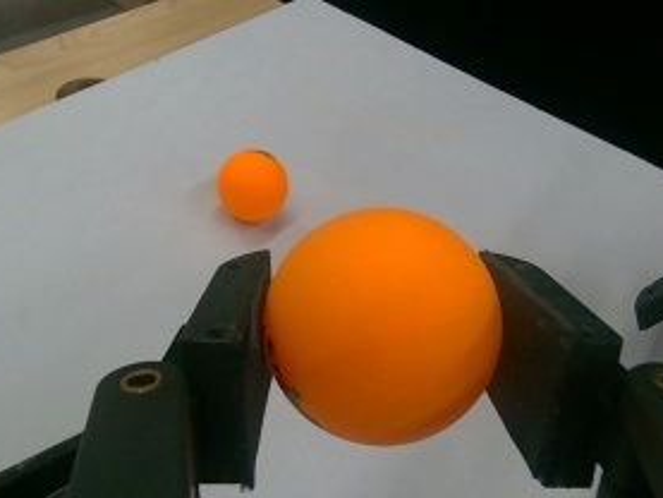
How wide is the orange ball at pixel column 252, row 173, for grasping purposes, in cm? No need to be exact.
4 centimeters

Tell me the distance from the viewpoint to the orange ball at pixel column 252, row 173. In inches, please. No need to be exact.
11 inches

